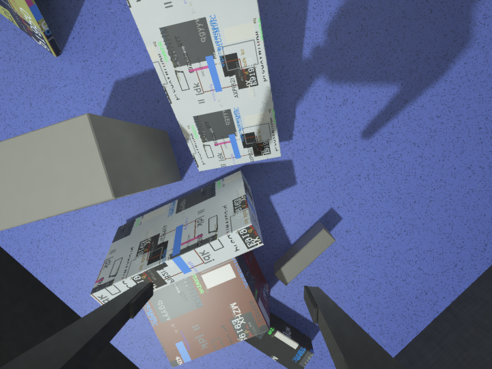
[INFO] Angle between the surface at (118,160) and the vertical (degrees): 0
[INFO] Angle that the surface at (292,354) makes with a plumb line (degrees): 90
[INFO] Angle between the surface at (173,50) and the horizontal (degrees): 41
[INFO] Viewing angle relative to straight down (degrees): 8
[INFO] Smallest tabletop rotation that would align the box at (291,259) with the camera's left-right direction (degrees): 45
